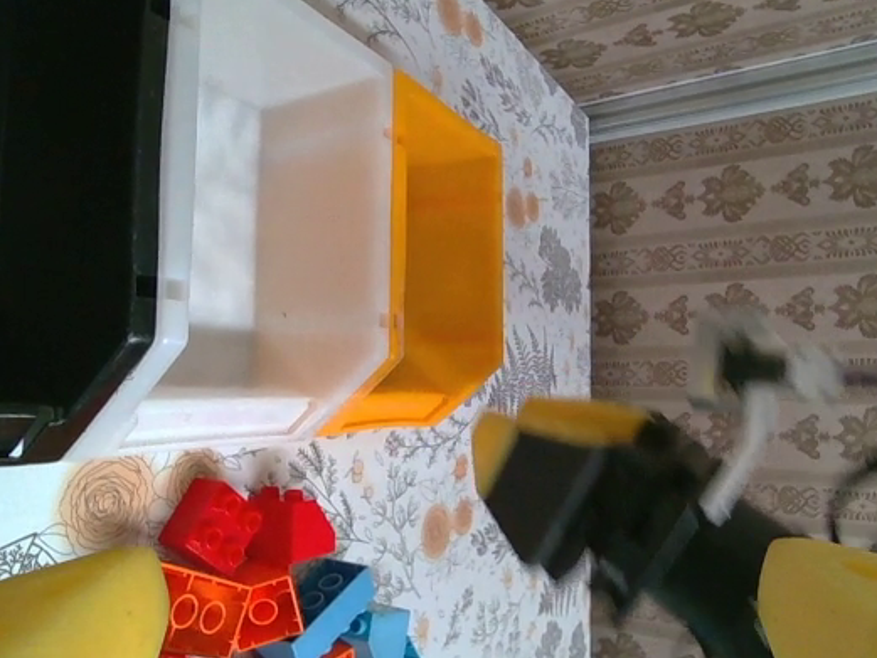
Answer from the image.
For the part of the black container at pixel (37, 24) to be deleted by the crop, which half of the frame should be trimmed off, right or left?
Left.

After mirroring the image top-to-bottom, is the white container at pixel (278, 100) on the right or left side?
Left.

